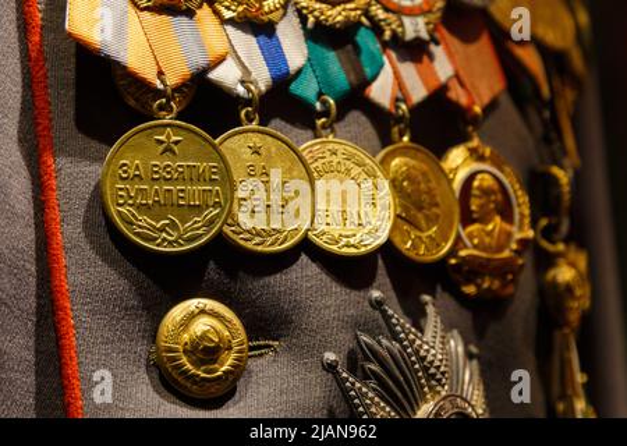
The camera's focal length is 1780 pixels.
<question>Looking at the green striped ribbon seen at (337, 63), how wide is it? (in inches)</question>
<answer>1.0 in.</answer>
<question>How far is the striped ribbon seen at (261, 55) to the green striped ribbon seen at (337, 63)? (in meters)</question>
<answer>0.025 m.</answer>
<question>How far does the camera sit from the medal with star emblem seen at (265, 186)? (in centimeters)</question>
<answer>42.8 cm.</answer>
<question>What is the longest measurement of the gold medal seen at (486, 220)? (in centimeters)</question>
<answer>4.4 cm.</answer>
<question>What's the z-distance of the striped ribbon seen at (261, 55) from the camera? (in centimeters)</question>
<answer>43.6 cm.</answer>
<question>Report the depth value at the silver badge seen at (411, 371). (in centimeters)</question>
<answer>43.8 cm.</answer>
